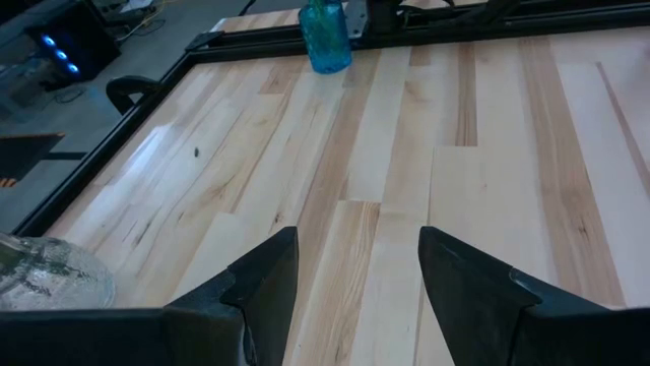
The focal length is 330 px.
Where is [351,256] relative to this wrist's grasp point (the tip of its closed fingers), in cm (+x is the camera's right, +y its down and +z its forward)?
(1.1, 4.3, 18.1)

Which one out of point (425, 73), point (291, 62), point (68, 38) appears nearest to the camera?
point (425, 73)

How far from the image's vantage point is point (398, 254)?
11.12 inches

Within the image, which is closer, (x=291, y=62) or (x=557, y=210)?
(x=557, y=210)

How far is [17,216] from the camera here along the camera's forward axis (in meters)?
1.86

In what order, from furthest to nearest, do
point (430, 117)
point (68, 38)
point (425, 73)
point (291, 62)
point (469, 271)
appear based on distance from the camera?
point (68, 38) > point (291, 62) > point (425, 73) > point (430, 117) > point (469, 271)

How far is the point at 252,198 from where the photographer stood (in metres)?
0.36

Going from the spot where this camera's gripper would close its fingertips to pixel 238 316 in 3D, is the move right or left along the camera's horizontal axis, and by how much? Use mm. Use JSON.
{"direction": "left", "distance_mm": 26}

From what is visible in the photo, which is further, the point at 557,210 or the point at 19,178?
the point at 19,178

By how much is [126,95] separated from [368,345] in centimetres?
56.2

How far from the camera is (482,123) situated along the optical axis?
0.36 m

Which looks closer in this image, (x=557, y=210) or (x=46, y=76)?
(x=557, y=210)

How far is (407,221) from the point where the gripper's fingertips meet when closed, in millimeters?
202

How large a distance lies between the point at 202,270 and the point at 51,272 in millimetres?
116

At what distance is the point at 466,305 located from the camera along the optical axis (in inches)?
2.99

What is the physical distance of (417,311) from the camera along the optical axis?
0.815 ft

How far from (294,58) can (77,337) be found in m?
0.57

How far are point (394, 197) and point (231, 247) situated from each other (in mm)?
169

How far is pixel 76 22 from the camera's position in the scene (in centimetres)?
277.1

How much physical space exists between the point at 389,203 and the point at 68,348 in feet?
0.97

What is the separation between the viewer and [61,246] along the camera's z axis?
0.926 feet

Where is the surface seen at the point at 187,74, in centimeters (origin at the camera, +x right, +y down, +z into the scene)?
(-26.1, -20.6, 60.6)

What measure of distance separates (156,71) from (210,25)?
2.532 ft

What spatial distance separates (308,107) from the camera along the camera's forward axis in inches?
17.76

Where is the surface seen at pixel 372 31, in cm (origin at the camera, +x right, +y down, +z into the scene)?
(6.8, -24.0, 50.6)

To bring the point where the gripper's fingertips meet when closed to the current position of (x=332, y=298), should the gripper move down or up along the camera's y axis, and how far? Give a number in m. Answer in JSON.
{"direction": "down", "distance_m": 0.073}

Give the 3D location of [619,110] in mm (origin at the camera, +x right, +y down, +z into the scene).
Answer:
(294, -77, 329)
